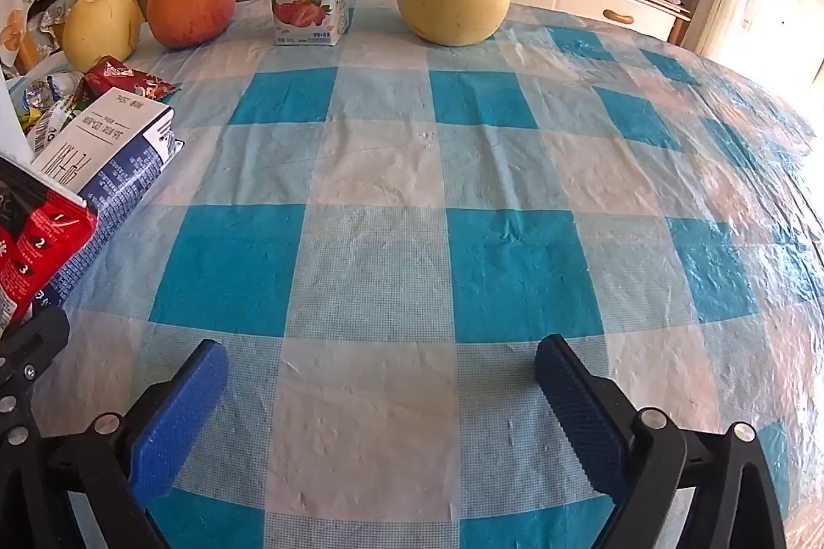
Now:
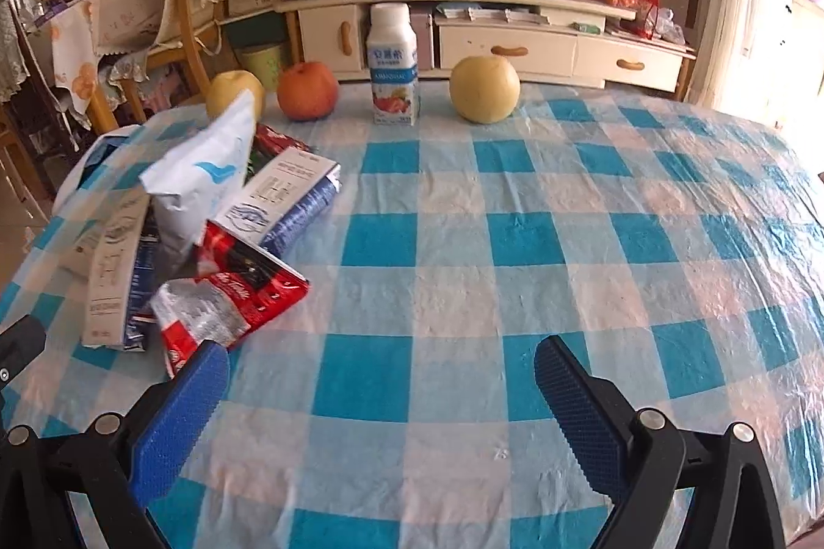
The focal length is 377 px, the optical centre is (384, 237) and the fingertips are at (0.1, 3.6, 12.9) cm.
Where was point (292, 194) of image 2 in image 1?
[80, 174]
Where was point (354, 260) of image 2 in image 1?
[175, 305]
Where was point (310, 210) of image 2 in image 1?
[111, 203]
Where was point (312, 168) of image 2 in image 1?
[126, 122]
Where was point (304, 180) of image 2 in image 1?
[107, 146]
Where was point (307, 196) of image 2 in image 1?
[98, 177]
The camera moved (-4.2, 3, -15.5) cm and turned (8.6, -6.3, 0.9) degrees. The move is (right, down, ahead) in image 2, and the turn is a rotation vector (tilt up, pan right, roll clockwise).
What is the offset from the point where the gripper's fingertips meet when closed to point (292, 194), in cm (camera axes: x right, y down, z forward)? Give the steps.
Same point in image 1: (80, 174)
Lens distortion: too large to triangulate
Estimated depth ≈ 29.3 cm
Right of the camera ≈ -7.4 cm
Down from the camera ≈ -3.4 cm
Offset = (right, down, depth) - fingertips = (-7.4, -3.4, 29.3) - (0.1, 3.6, 12.9) = (-7.5, -7.0, 16.4) cm
Between the fingers? no
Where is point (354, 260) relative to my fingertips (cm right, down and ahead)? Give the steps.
Same point in image 1: (175, 305)
Lens distortion: too large to triangulate
Estimated depth ≈ 28.0 cm
Right of the camera = (x - centre x) × depth / focal length = (354 - 384) × 28.0 / 377 = -2.2 cm
Down from the camera = (y - centre y) × depth / focal length = (260 - 237) × 28.0 / 377 = 1.7 cm
Offset = (right, down, depth) - fingertips = (-2.2, 1.7, 28.0) - (0.1, 3.6, 12.9) = (-2.3, -1.9, 15.1) cm
Between the fingers? no
